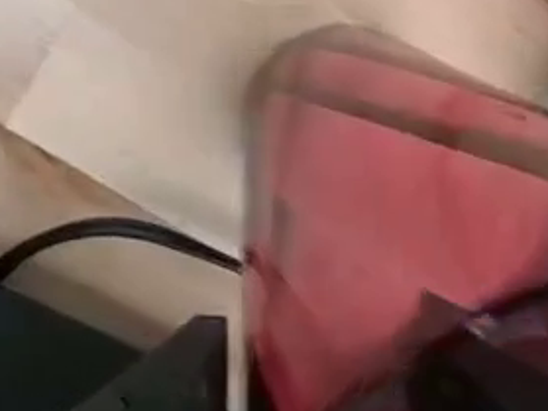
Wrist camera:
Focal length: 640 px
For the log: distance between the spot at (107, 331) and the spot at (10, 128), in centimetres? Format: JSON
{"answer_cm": 8.6}
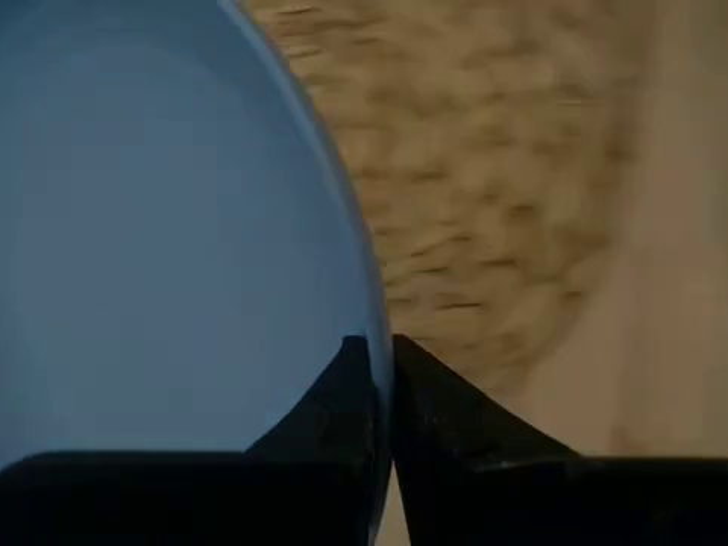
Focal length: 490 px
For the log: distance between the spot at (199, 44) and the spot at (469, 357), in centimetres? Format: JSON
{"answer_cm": 20.1}
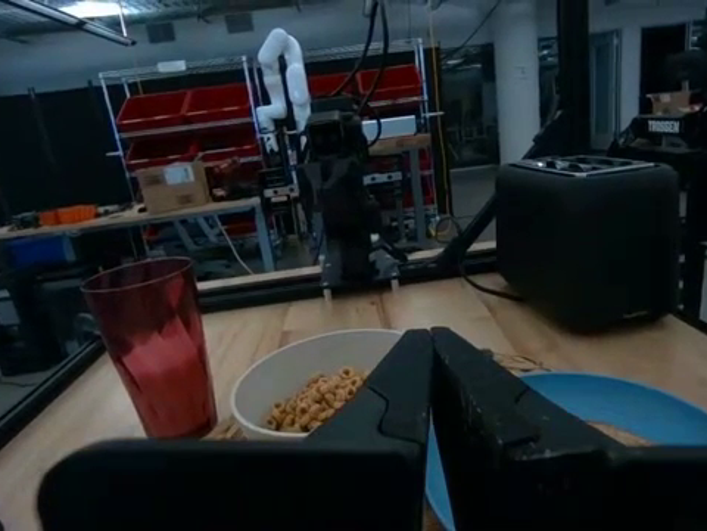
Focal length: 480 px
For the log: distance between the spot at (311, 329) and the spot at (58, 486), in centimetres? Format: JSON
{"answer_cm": 62.2}
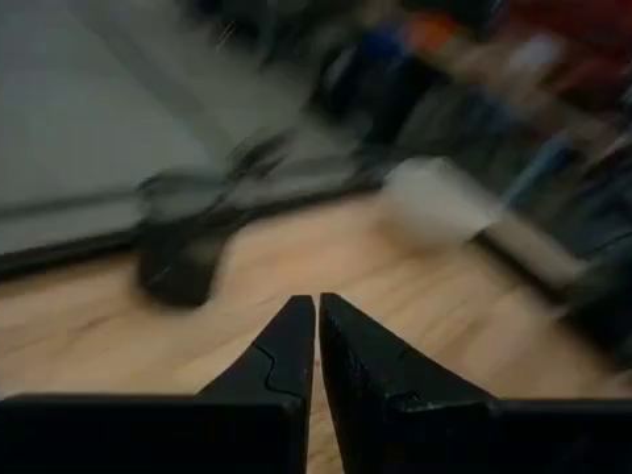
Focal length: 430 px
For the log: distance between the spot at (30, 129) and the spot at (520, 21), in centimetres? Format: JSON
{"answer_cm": 375.9}
